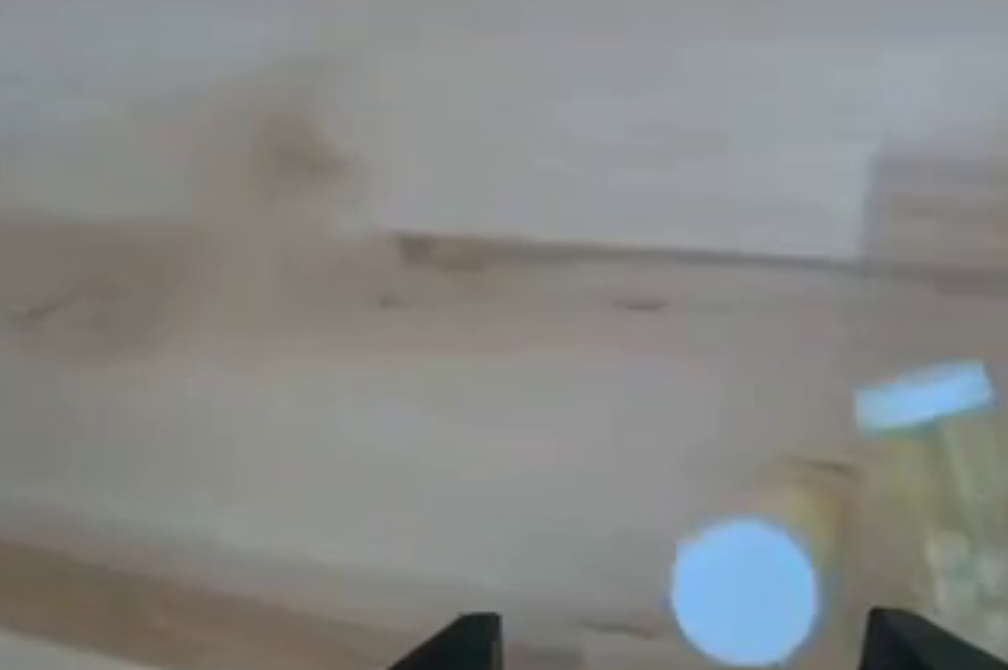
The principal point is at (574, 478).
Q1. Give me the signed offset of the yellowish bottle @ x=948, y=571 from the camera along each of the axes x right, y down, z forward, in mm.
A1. (81, 21, 231)

